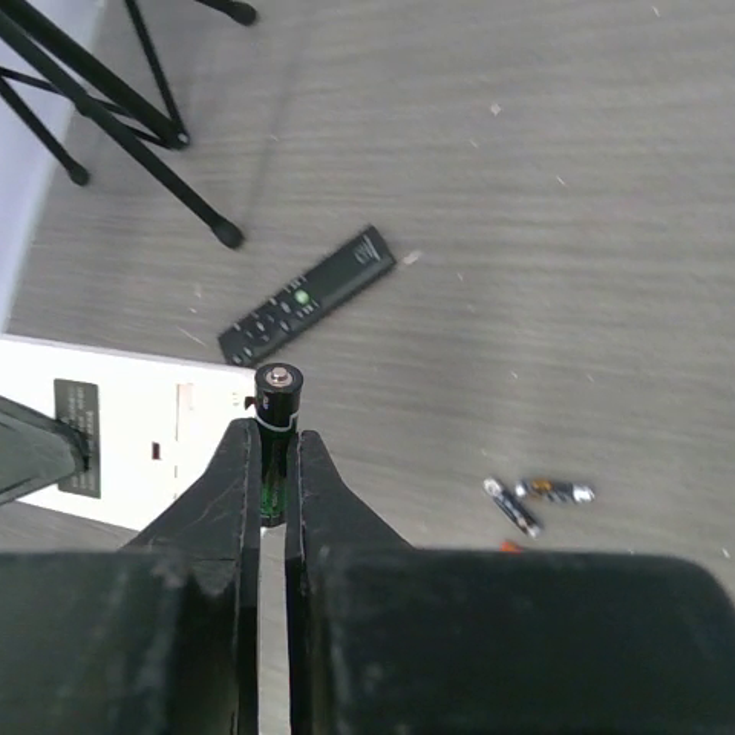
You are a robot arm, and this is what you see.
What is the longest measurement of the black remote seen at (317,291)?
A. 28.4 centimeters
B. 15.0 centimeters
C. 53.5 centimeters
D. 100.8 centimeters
B. 15.0 centimeters
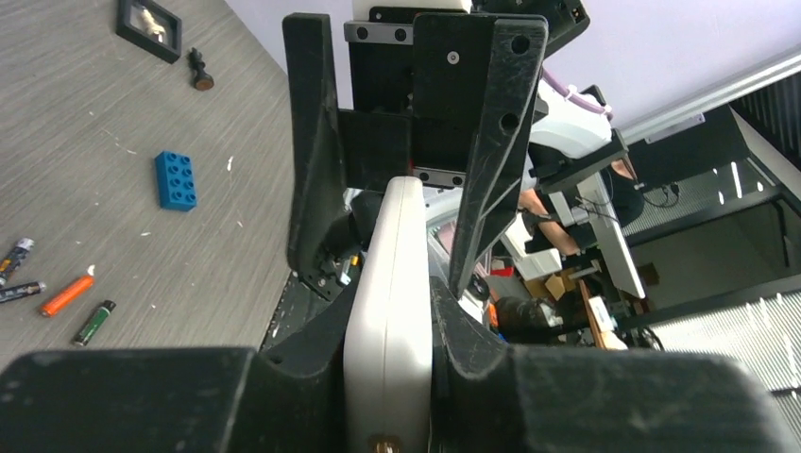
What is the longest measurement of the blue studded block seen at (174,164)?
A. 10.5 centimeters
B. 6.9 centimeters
B. 6.9 centimeters
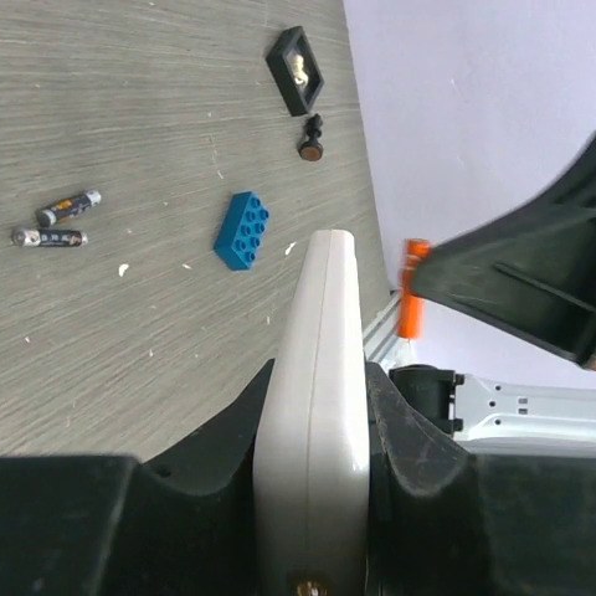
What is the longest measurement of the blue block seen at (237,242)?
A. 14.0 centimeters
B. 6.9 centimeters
B. 6.9 centimeters
